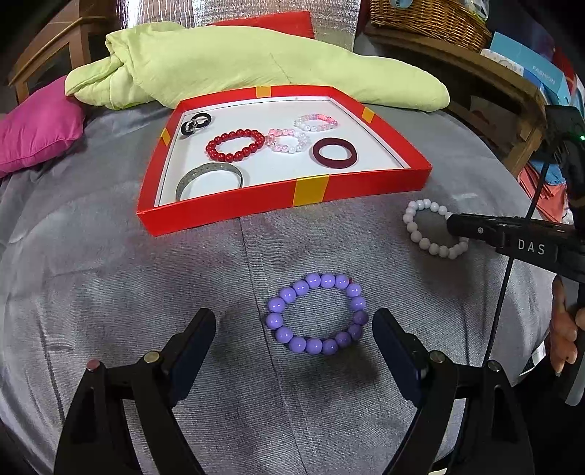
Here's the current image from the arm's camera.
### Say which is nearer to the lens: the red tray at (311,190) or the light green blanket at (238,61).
the red tray

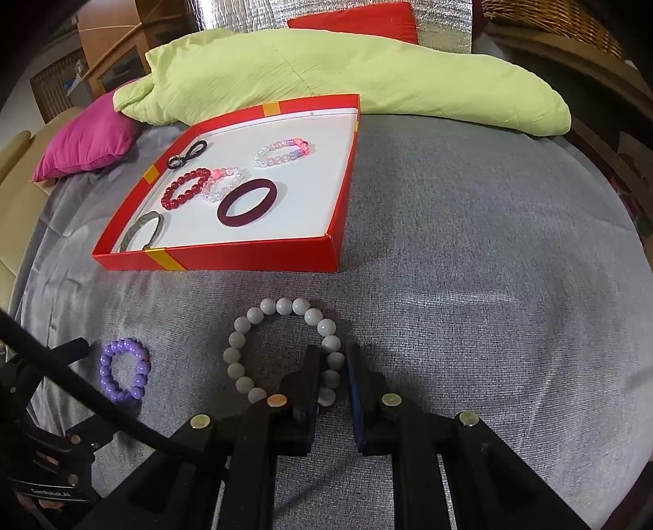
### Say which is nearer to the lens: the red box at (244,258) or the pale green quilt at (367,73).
the red box

